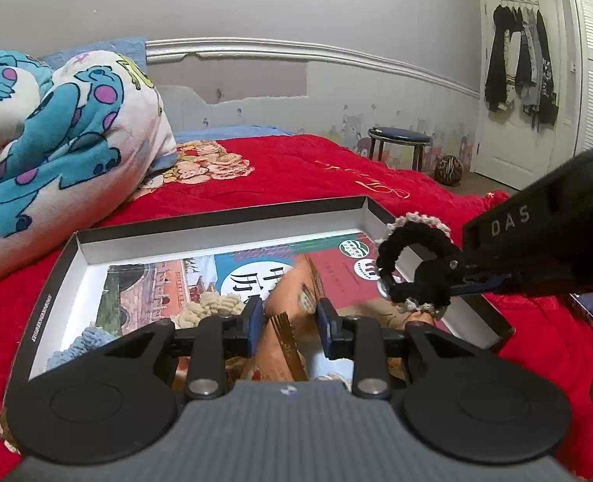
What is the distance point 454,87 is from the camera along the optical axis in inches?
71.91

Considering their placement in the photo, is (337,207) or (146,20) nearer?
(337,207)

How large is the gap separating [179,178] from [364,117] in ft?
4.293

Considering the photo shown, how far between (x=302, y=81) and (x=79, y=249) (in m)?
1.241

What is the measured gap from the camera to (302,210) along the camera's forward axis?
0.298 meters

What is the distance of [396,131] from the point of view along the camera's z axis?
122.6 centimetres

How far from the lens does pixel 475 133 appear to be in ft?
7.502

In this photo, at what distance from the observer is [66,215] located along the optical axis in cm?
25.7

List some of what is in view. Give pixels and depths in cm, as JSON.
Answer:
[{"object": "blue stool", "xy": [399, 139], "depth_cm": 113.4}, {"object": "shallow black-rimmed box", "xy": [219, 223], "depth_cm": 27.5}, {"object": "rolled monster-print blanket", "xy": [56, 135], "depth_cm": 23.7}, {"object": "brown snack packet", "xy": [288, 297], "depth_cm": 16.1}]

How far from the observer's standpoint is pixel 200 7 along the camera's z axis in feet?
2.634

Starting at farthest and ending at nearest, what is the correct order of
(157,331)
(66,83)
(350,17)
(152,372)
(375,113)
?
(375,113) → (350,17) → (66,83) → (157,331) → (152,372)

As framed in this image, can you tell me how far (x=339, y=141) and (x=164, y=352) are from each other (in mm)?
1514

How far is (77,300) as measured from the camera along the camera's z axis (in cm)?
19.5

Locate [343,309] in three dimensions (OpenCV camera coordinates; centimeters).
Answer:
(3.6, 5.3, 21.6)

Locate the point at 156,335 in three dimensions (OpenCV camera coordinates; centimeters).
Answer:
(-4.5, 3.1, 8.1)

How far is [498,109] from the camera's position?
6.573 feet

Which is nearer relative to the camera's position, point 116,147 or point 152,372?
point 152,372

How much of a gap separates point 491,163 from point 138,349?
3053 mm
